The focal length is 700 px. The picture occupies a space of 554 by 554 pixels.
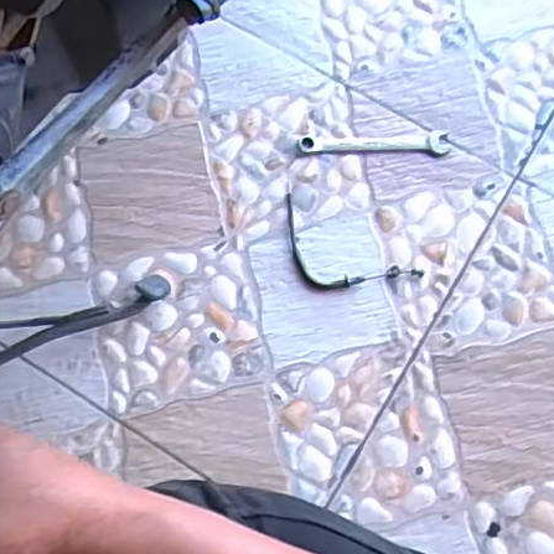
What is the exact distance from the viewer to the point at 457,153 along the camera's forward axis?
27.72 inches

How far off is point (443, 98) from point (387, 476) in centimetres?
38.0

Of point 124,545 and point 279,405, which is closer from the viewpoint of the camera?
point 124,545

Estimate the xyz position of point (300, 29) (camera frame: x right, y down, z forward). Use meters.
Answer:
(0.025, -0.261, 0.743)

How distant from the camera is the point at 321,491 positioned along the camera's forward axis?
0.610 meters

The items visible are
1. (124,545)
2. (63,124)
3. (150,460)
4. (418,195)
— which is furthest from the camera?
(418,195)

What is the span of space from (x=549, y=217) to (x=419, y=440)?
254 millimetres

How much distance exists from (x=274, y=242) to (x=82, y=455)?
264mm

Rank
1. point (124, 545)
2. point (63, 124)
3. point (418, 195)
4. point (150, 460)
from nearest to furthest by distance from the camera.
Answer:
1. point (124, 545)
2. point (63, 124)
3. point (150, 460)
4. point (418, 195)

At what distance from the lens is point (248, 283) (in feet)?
2.168

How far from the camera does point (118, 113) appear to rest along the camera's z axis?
712 mm

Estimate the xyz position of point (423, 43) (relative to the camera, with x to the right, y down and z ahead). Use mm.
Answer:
(152, -243, 736)

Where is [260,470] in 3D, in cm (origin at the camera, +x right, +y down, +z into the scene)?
(-1.4, 17.2, 61.5)

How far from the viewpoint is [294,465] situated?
2.020 ft

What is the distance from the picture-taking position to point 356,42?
0.734 metres

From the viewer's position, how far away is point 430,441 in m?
0.621

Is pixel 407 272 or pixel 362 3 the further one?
pixel 362 3

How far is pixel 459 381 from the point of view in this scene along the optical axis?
0.636 m

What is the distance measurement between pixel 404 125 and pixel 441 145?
0.042m

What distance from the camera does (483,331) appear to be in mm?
650

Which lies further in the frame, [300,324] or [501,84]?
[501,84]

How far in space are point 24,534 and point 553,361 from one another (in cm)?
51.5

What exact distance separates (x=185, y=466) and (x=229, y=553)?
32.9 centimetres
